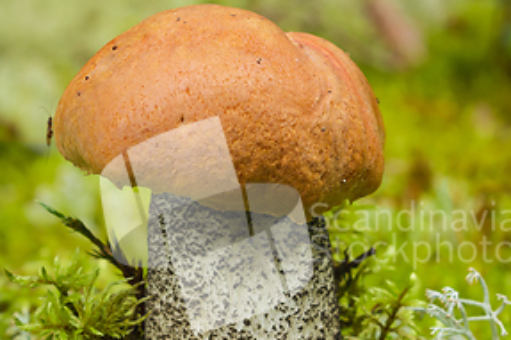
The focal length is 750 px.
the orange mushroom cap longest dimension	0.074 metres
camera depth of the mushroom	0.191 metres
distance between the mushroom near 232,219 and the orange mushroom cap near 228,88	0.037 metres
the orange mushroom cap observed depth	0.169 metres
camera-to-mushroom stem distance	0.190 metres
